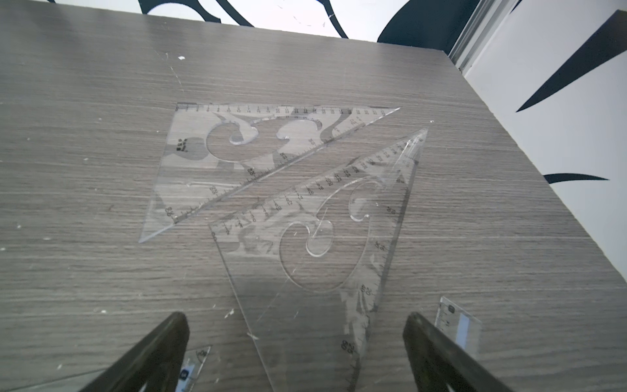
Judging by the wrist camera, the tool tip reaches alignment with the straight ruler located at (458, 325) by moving down.
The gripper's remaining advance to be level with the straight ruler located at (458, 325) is 2.8 centimetres.
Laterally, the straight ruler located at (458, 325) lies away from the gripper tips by 9.6 centimetres to the right.
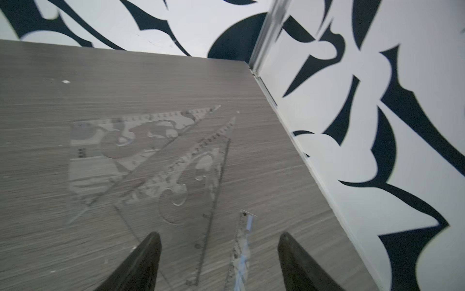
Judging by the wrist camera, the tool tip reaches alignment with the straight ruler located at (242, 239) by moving down.
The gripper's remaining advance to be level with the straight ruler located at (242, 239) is 7.6 centimetres.
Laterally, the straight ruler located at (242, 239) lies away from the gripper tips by 2.2 centimetres to the right.
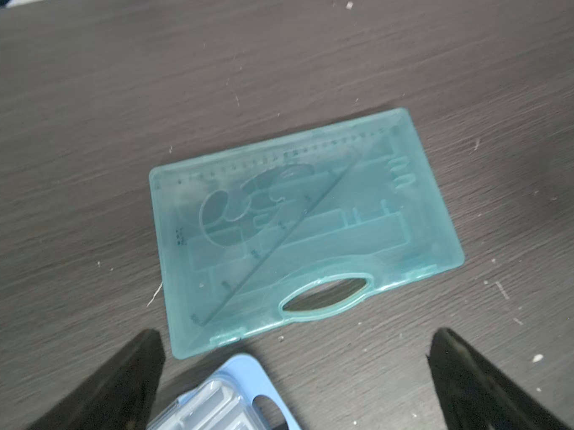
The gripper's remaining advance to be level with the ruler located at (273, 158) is 20.5 centimetres.
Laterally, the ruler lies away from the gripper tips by 1.4 centimetres to the left.
